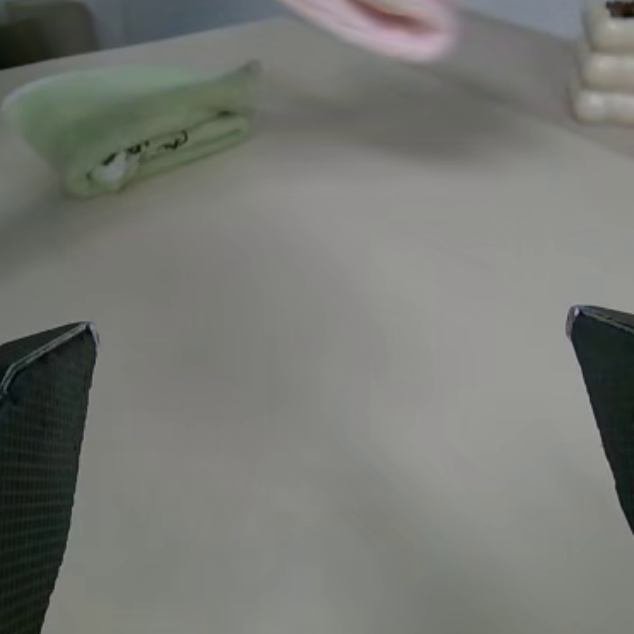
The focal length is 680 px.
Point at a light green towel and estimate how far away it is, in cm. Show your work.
Position in the image: (108, 127)
Opposite edges: (27, 140), (250, 114)
Span in the image = sqrt((250 - 27)**2 + (140 - 114)**2) = 225 px
True span ~ 16.0 cm
Distance from the camera = focal length * true span / span in the image = 680 * 16.0 / 225 = 48.4 cm
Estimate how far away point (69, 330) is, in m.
0.093
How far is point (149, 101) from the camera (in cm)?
45.5
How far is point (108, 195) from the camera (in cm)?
45.1
